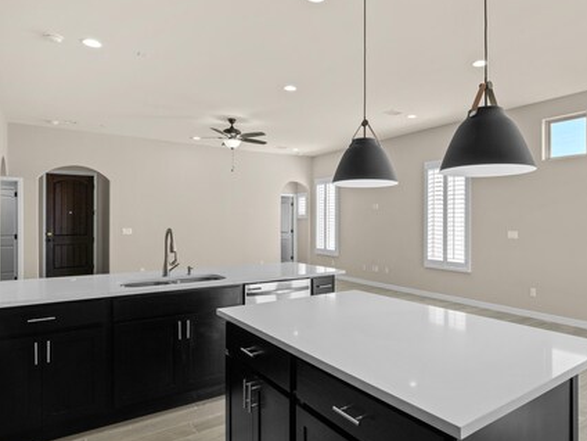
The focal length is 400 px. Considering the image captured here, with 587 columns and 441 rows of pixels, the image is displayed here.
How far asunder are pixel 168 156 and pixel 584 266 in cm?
775

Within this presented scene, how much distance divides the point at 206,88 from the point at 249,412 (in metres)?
4.35

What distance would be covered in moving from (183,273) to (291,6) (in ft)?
8.06

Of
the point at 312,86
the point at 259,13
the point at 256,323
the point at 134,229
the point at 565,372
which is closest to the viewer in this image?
the point at 565,372

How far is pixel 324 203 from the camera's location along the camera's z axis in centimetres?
994

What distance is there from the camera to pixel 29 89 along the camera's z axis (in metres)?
5.76

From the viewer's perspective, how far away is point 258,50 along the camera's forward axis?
4118mm

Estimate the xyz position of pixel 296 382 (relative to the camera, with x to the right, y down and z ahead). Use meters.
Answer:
(0.02, 0.63, 1.58)

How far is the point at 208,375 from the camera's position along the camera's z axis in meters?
3.23

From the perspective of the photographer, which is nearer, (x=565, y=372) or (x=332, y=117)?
(x=565, y=372)

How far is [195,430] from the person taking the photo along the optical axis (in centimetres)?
284

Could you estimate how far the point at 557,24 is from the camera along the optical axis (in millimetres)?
3098

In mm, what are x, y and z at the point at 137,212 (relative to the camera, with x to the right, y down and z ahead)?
(-3006, -146, 8549)

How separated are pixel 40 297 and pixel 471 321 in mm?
2554

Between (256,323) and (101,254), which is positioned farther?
(101,254)

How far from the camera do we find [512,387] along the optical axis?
1.09 meters

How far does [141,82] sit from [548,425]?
536 centimetres

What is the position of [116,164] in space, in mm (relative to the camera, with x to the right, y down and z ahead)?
(-3324, -1078, 8394)

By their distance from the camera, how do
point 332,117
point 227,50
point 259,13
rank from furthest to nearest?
1. point 332,117
2. point 227,50
3. point 259,13

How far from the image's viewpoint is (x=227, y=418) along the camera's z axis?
223 centimetres

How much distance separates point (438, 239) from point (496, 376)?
19.2 ft

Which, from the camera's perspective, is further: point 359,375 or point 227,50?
point 227,50

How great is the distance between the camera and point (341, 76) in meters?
4.69
